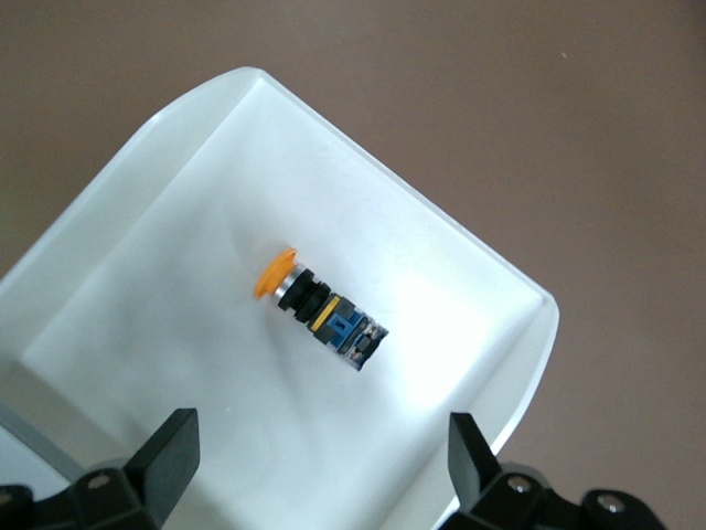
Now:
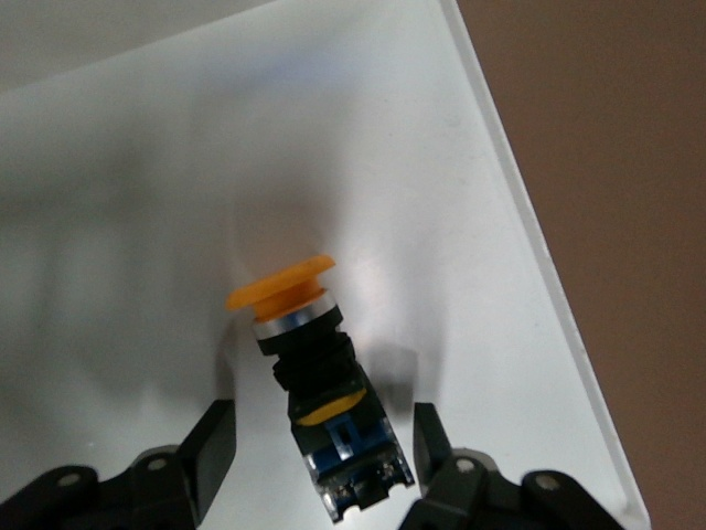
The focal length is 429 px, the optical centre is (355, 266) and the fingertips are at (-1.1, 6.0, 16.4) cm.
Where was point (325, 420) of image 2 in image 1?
[324, 320]
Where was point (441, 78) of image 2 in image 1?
[304, 130]
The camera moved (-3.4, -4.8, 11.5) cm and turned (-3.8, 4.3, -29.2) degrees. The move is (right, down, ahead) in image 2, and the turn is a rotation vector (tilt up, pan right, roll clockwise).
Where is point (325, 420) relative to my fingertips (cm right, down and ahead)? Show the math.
Match in image 1: (324, 320)
Lens distortion: small
Corrected for the turn = (324, 320) rotated by (3.8, -4.3, 29.2) degrees = (277, 263)
Shift in y = 263 - 420 = -157 px
Pixels from centre = 263 - 266 = -3 px
Depth = (focal length * move down - pixels from centre * move ahead) / shift = (429 * (-4.8) - (-3) * 11.5) / (-157) = (-2059.2 - (-34.5)) / (-157) = -2024.7 / (-157) = 12.9 cm
Right of the camera = (x - centre x) * depth / focal length = (325 - 355) * 12.9 / 429 = -0.9 cm
Down from the camera = (y - centre y) * depth / focal length = (420 - 266) * 12.9 / 429 = 4.6 cm
Offset = (right, down, depth) - fingertips = (-0.9, 4.6, 12.9) - (-1.1, 6.0, 16.4) = (0.2, -1.4, -3.5) cm
Between the fingers? maybe
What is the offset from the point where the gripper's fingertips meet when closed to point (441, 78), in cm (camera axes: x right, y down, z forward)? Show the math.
Match in image 1: (304, 130)
Lens distortion: small
Corrected for the turn = (304, 130) rotated by (3.8, -4.3, 29.2) degrees = (353, 82)
Shift in x = 353 - 441 = -88 px
Pixels from centre = 353 - 355 = -2 px
Depth = (focal length * move right - pixels from centre * move ahead) / shift = (429 * (-3.4) - (-2) * 11.5) / (-88) = (-1458.6 - (-23)) / (-88) = -1435.6 / (-88) = 16.3 cm
Right of the camera = (x - centre x) * depth / focal length = (441 - 355) * 16.3 / 429 = 3.3 cm
Down from the camera = (y - centre y) * depth / focal length = (78 - 266) * 16.3 / 429 = -7.1 cm
Offset = (right, down, depth) - fingertips = (3.3, -7.1, 16.3) - (-1.1, 6.0, 16.4) = (4.4, -13.1, -0.1) cm
Between the fingers? no
